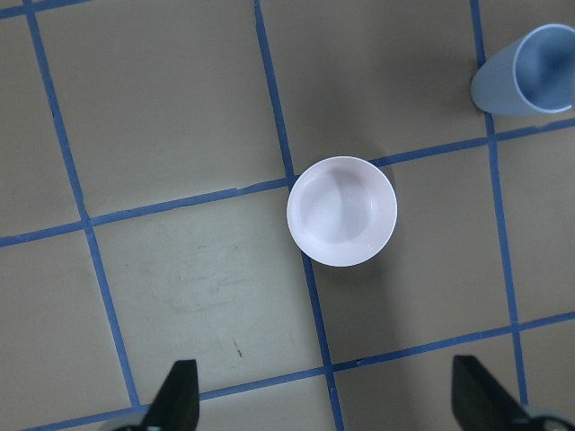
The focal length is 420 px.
### Depth to the spot at (287, 139), please. I need it in inches. No need to be exact. Tell me briefly.
Depth: 19 in.

### Camera distance of the spot at (397, 350), in inches? No need to be exact. Answer in a sentence.
It's 20 in away.

### What's the straight distance from the spot at (464, 177) over to the spot at (397, 350), in inches? No need to be exact. Answer in a sentence.
It comes to 9 in.

### does the spot at (233, 285) exceed 30 in in distance from the camera
Reply YES or NO.
NO

